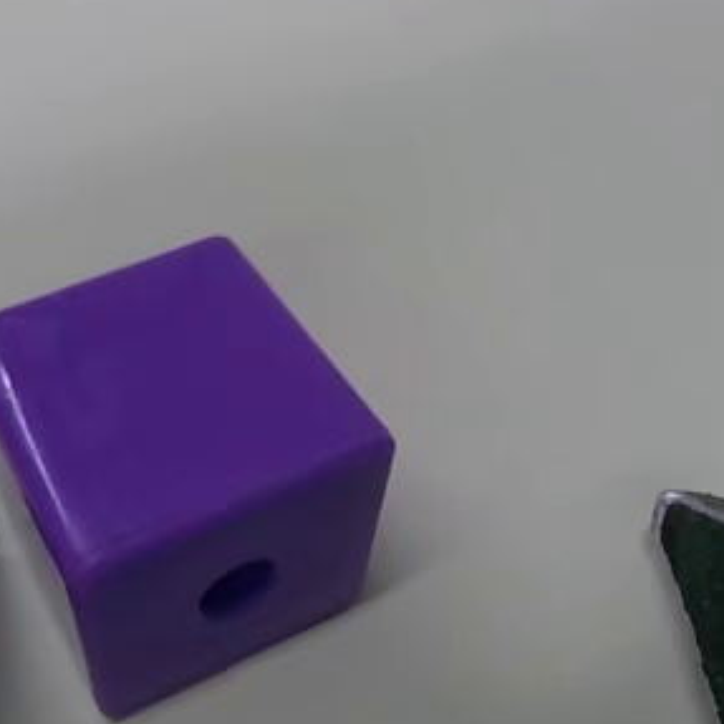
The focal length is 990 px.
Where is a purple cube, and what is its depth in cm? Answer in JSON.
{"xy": [175, 470], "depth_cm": 8.3}
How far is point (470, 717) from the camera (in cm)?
9.5
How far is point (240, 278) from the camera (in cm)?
9.7
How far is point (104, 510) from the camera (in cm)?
8.0
